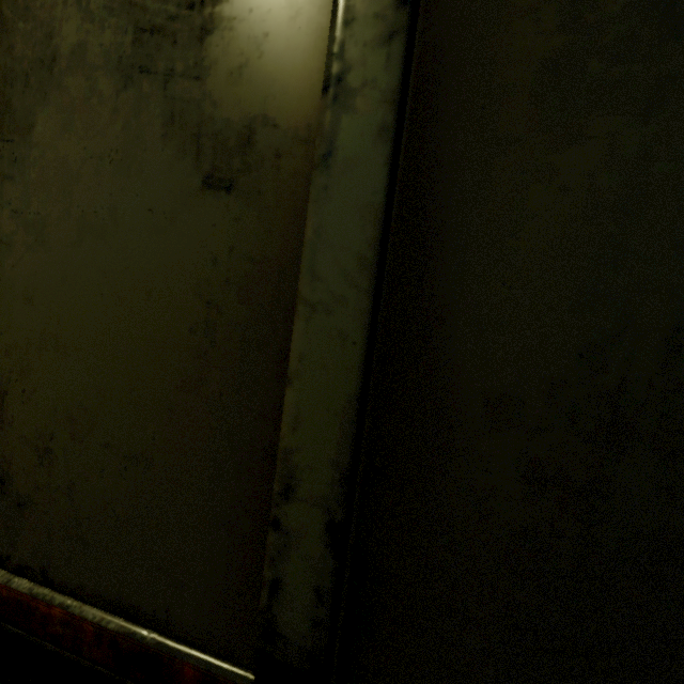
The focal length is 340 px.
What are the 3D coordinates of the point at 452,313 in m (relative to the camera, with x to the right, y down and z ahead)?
(0.20, -0.05, 0.61)

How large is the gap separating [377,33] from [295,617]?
3.30 feet

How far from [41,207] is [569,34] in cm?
117

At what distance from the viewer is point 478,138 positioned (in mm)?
601

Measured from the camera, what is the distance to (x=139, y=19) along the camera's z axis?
0.77 m

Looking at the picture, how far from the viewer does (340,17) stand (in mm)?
577

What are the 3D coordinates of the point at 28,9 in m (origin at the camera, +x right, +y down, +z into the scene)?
(-0.78, -0.83, 0.85)

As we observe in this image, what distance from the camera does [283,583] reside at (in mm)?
613

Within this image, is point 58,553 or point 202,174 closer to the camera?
point 202,174

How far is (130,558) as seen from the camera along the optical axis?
2.60ft

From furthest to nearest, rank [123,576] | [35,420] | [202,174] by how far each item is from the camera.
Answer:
1. [35,420]
2. [123,576]
3. [202,174]

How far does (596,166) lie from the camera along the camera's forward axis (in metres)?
0.56

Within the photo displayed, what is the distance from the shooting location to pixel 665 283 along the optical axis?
0.54 meters

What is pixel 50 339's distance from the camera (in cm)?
85

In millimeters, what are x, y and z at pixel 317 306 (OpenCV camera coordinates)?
(-42, -62, 592)

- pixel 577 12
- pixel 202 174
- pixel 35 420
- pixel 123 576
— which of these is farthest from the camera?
pixel 35 420

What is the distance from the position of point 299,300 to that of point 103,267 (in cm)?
54

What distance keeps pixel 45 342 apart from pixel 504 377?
1.05 m

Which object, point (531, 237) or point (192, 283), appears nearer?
point (531, 237)

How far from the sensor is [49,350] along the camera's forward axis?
0.85 m

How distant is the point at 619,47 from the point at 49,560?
158 cm

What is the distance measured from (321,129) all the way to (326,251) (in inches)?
8.2

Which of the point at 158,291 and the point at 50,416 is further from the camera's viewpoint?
the point at 50,416
